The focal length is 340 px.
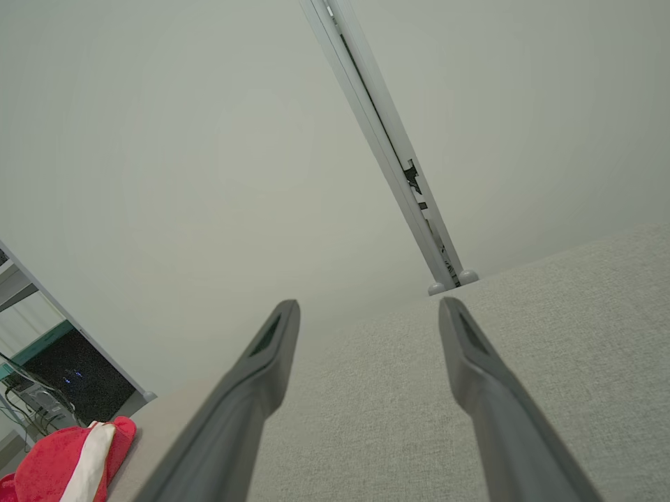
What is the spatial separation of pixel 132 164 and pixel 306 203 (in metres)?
0.39

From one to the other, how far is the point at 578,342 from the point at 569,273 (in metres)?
0.12

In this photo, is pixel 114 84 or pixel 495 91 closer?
pixel 495 91

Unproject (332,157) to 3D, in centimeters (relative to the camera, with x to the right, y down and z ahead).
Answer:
(-0.4, -18.1, 68.4)

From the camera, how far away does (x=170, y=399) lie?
599 mm

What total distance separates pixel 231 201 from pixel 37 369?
49.26 inches

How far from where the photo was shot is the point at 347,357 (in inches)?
15.84

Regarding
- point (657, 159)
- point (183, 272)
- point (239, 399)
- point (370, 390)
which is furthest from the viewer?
point (183, 272)

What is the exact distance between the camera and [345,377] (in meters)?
0.36

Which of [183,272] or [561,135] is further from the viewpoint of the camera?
[183,272]

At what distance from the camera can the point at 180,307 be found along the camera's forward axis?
0.92 m

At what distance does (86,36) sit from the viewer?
70.7 cm

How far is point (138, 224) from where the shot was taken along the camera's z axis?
84.5 cm

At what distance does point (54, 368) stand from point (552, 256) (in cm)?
180.8

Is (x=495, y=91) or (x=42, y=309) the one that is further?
(x=42, y=309)

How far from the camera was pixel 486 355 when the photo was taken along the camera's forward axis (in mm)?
78

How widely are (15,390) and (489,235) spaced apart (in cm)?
180.0

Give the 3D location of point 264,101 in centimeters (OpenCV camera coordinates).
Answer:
(-13.1, -27.9, 67.4)

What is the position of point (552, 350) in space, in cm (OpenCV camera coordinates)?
(17.4, 7.9, 25.4)

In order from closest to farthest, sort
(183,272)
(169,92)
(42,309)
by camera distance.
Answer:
(169,92) < (183,272) < (42,309)

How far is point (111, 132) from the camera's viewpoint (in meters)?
0.77

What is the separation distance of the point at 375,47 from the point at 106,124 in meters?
0.58

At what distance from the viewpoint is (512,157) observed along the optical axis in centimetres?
60.8
